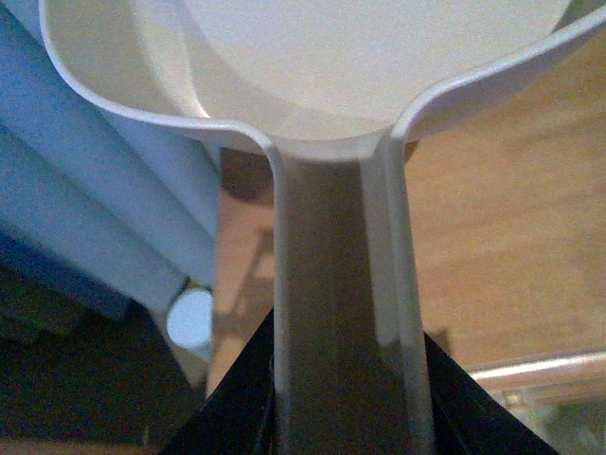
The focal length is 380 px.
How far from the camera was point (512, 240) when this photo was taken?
0.985 ft

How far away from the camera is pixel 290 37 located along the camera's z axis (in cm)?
17.4

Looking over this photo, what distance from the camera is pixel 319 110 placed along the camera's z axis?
0.554 ft

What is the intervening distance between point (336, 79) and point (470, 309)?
0.659ft

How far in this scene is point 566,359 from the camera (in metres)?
0.24

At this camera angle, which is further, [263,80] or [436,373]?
[263,80]

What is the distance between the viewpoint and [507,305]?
27.3cm

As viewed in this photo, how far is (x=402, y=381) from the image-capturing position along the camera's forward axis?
7.1cm

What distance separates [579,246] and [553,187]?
0.199 feet

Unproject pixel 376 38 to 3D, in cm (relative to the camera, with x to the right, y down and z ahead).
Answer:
(3.2, -8.5, 16.4)

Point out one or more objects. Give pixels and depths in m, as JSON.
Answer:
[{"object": "dustpan", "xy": [360, 85], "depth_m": 0.165}]

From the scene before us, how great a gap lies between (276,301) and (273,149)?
0.03 metres

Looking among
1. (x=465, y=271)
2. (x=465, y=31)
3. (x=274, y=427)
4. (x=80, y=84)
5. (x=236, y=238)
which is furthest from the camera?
(x=236, y=238)

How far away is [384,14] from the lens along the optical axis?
163mm

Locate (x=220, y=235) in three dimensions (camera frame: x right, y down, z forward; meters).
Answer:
(-0.088, 0.003, 0.404)

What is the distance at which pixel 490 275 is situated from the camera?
29.0 cm

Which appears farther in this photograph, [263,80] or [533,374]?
[533,374]

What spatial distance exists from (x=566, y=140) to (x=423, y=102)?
345mm
